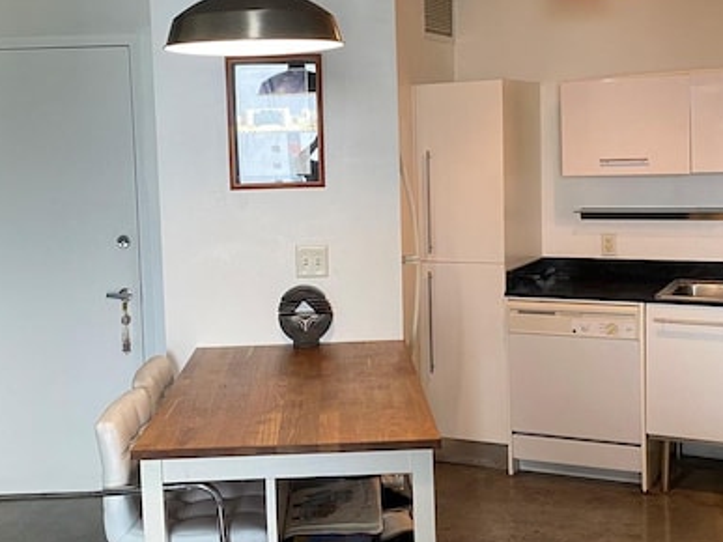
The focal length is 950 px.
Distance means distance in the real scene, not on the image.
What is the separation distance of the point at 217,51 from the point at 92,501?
8.51ft

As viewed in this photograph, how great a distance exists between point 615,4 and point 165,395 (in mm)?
3181

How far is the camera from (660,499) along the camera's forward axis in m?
4.36

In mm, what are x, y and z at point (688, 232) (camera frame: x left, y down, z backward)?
(-1621, -193, -4776)

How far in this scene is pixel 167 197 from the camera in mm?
3436

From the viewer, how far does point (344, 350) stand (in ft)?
11.0

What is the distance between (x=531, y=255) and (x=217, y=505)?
279 cm

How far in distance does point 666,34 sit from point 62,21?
2.93 metres

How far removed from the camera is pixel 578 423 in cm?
452

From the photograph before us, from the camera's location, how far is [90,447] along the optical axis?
447 cm

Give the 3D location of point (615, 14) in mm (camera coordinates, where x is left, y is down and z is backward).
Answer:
(-1290, -1307, -4810)

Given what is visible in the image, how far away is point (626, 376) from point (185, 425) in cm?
248

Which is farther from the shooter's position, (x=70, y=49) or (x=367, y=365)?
(x=70, y=49)

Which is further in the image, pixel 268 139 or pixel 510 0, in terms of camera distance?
pixel 510 0

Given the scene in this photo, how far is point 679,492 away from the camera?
175 inches

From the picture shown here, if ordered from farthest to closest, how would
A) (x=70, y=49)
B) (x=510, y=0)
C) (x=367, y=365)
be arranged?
(x=510, y=0), (x=70, y=49), (x=367, y=365)

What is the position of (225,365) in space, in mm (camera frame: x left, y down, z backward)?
(462, 318, -3196)

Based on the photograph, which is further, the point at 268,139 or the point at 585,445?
the point at 585,445

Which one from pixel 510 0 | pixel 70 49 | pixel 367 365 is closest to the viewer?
pixel 367 365

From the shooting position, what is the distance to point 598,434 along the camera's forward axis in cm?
448

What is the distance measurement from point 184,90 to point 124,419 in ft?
4.26

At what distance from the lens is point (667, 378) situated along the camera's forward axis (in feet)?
14.2

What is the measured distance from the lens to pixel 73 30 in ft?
13.9
